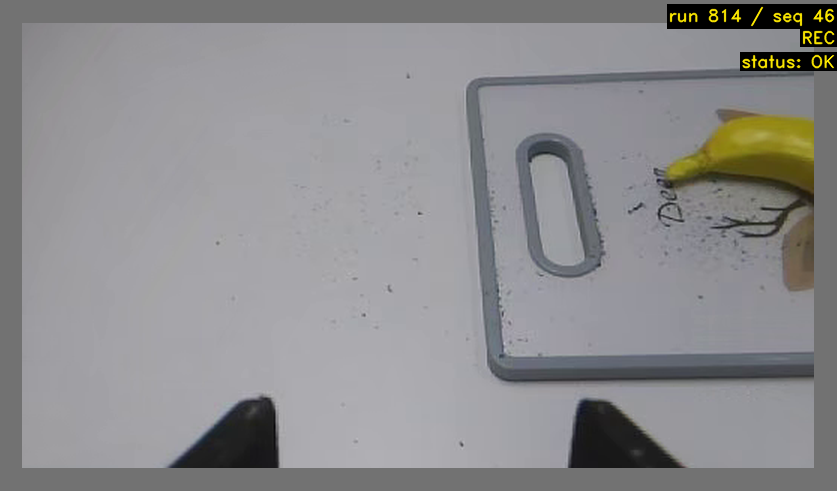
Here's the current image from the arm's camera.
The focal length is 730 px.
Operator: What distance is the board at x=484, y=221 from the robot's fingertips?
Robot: 31.4 cm
